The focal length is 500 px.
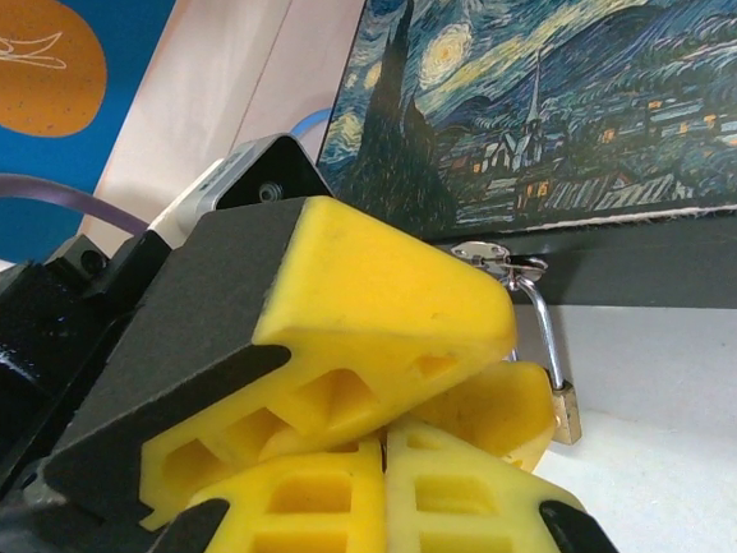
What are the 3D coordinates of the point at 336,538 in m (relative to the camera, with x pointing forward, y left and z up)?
(0.059, 0.004, -0.031)

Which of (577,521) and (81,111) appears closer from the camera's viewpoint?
(577,521)

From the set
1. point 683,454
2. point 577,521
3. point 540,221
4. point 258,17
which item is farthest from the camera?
point 258,17

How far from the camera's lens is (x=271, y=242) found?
0.079m

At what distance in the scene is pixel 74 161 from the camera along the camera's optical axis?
624 mm

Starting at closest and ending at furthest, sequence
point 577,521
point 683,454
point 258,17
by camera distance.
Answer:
1. point 577,521
2. point 683,454
3. point 258,17

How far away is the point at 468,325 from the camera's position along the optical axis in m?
0.072

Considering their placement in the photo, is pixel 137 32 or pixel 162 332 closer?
pixel 162 332

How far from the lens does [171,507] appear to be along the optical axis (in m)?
0.075

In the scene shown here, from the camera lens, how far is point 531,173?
15.6cm

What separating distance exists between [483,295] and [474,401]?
0.093ft

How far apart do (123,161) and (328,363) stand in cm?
68.7

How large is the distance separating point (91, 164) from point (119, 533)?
2.185ft

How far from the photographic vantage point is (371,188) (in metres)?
0.225

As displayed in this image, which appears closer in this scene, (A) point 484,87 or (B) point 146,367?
(B) point 146,367

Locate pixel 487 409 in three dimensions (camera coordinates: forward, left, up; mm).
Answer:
(95, -22, -25)

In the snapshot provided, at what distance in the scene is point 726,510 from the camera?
160mm

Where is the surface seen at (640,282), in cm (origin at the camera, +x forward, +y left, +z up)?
(17.1, -9.4, -0.2)

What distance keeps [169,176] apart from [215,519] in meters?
0.702

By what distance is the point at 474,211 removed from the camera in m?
0.170

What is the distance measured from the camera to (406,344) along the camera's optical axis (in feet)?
0.224

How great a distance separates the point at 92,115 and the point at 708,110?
686mm
